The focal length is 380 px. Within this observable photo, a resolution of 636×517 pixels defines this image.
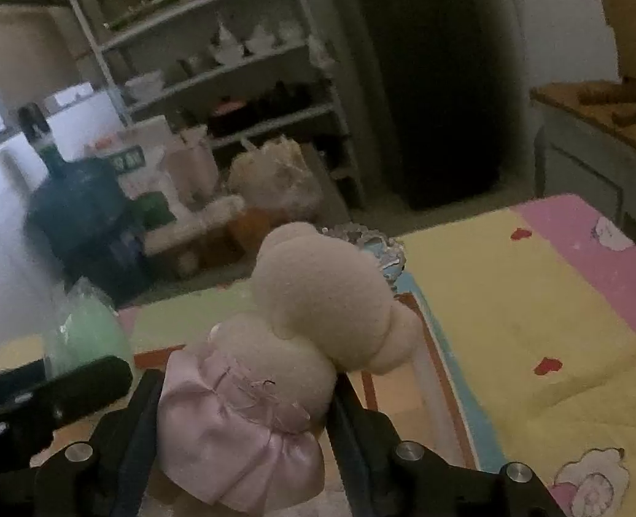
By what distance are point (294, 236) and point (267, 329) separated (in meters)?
0.034

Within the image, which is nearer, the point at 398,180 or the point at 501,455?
the point at 501,455

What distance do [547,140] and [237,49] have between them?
134.8cm

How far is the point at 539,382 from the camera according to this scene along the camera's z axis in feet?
0.621

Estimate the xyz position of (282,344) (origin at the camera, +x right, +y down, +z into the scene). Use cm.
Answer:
(-1.0, 2.4, 10.3)

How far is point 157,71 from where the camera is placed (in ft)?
5.098

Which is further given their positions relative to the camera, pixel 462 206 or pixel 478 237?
pixel 462 206

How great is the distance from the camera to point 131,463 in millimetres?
70

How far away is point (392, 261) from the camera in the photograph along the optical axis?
0.134m

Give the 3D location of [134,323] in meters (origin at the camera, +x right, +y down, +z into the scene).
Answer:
(-0.180, 0.064, 0.339)

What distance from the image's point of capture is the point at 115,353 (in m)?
0.141

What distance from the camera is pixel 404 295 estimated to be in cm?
23.3

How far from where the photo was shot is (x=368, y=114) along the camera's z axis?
74.43 inches

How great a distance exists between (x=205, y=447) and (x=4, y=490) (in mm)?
54

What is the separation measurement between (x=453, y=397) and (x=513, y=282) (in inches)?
5.31

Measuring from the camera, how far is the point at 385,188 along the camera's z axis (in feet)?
7.007

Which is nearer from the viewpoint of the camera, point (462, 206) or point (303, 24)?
point (303, 24)
